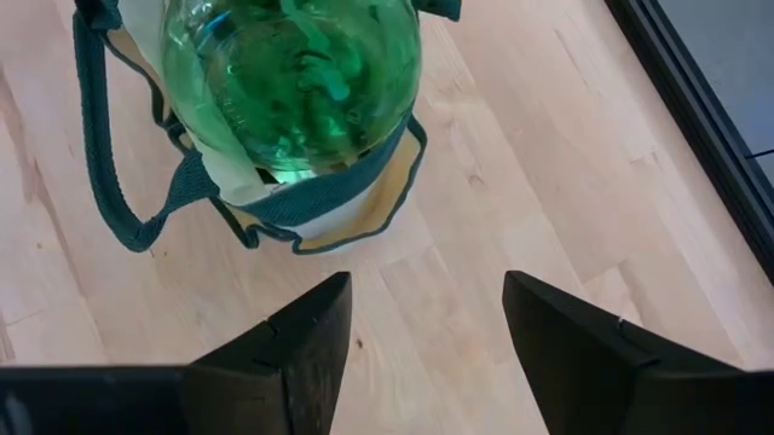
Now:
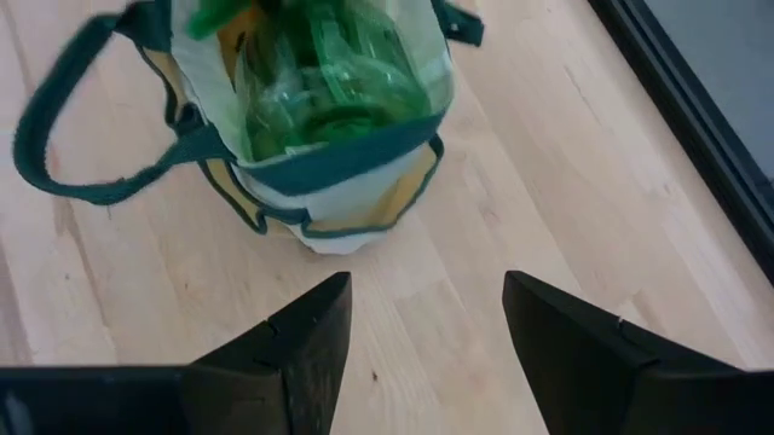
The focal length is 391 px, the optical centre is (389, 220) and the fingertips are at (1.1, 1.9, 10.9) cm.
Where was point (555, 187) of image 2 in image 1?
[543, 154]
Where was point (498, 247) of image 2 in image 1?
[486, 214]
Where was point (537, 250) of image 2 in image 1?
[525, 219]
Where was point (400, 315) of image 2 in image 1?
[386, 283]
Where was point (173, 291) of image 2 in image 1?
[152, 261]
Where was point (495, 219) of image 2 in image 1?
[482, 185]
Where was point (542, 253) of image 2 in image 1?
[530, 222]
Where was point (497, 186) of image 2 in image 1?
[485, 152]
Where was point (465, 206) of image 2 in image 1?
[451, 171]
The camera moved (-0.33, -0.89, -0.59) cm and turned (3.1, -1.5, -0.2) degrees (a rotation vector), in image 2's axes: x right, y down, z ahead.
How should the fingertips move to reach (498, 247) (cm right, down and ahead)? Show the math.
Match in image 1: (486, 214)
Lens distortion: small
With the camera's turn undone = (486, 214) rotated by (-3.1, 1.5, 0.2) degrees = (497, 236)
Parallax in y = 236 - 247 = -11 px
Pixels from centre = 236 - 220 = 16 px
Depth = (focal length * move down - pixels from centre * move ahead) / parallax = (391 * (-0.89) - 16 * (-0.59)) / (-11) = (-347.99 - (-9.44)) / (-11) = -338.55 / (-11) = 30.8 cm
Right of the camera = (x - centre x) * depth / focal length = (498 - 389) * 30.8 / 391 = 8.6 cm
Down from the camera = (y - centre y) * depth / focal length = (247 - 220) * 30.8 / 391 = 2.1 cm
From the fingertips = (right, down, depth) - fingertips = (8.6, 2.1, 30.8) - (1.1, 1.9, 10.9) = (7.5, 0.2, 19.9) cm
Would the fingertips close on that exact spot? no
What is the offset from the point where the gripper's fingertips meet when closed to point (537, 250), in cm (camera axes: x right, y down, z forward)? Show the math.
Match in image 1: (525, 219)
Lens distortion: small
With the camera's turn undone = (525, 219) rotated by (-3.1, 1.5, 0.2) degrees = (537, 241)
Parallax in y = 241 - 250 = -9 px, too small to triangulate
Depth: about 31.2 cm
Right of the camera = (x - centre x) * depth / focal length = (537 - 389) * 31.2 / 391 = 11.8 cm
Down from the camera = (y - centre y) * depth / focal length = (250 - 220) * 31.2 / 391 = 2.4 cm
From the fingertips = (right, down, depth) - fingertips = (11.8, 2.4, 31.2) - (1.1, 1.9, 10.9) = (10.7, 0.5, 20.3) cm
Would the fingertips close on that exact spot? no
